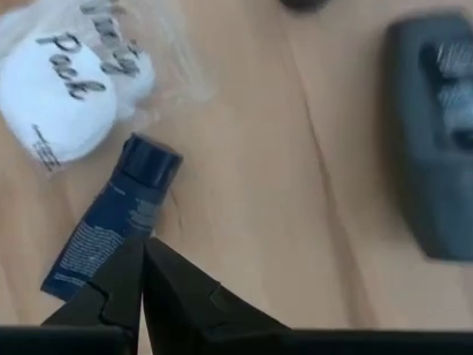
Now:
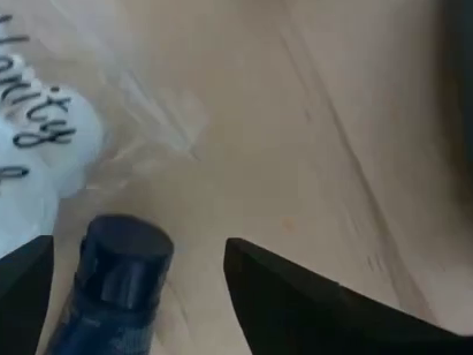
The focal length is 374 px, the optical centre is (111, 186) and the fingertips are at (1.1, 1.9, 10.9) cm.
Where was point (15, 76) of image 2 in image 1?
[112, 31]
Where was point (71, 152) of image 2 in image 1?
[134, 83]
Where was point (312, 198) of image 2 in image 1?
[282, 158]
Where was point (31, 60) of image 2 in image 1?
[123, 25]
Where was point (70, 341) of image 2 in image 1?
[101, 208]
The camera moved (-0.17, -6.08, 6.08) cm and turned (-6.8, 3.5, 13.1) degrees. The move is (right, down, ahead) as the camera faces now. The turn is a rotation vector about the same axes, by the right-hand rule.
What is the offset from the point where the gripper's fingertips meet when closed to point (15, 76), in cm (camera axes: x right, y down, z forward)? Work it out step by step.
Same point in image 1: (112, 31)
Lens distortion: small
With the camera's turn undone = (112, 31) rotated by (6.8, -3.5, -13.1) degrees = (46, -18)
Parallax in y = -18 − 76 = -94 px
Pixels from centre = -18 − 186 = -204 px
Depth = (focal length × move down − pixels from centre × move ahead) / parallax = (374 × (-6.08) − (-204) × 6.08) / (-94) = (-2273.92 − (-1240.32)) / (-94) = -1033.6 / (-94) = 11.0 cm
Right of the camera = (x − centre x) × depth / focal length = (15 − 111) × 11.0 / 374 = -2.8 cm
Down from the camera = (y − centre y) × depth / focal length = (76 − 186) × 11.0 / 374 = -3.2 cm
From the fingertips = (right, down, depth) − fingertips = (-2.8, -3.2, 11.0) − (1.1, 1.9, 10.9) = (-3.9, -5.1, 0.1) cm
Is that point where the fingertips would close? no
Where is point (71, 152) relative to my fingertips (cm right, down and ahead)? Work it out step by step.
Same point in image 1: (134, 83)
Lens distortion: small
With the camera's turn undone = (134, 83) rotated by (6.8, -3.5, -13.1) degrees = (82, 34)
Parallax in y = 34 − 152 = -118 px
Pixels from centre = 34 − 186 = -152 px
Depth = (focal length × move down − pixels from centre × move ahead) / parallax = (374 × (-6.08) − (-152) × 6.08) / (-118) = (-2273.92 − (-924.16)) / (-118) = -1349.76 / (-118) = 11.4 cm
Right of the camera = (x − centre x) × depth / focal length = (71 − 111) × 11.4 / 374 = -1.2 cm
Down from the camera = (y − centre y) × depth / focal length = (152 − 186) × 11.4 / 374 = -1.0 cm
From the fingertips = (right, down, depth) − fingertips = (-1.2, -1.0, 11.4) − (1.1, 1.9, 10.9) = (-2.3, -2.9, 0.5) cm
Is that point where the fingertips would close? no
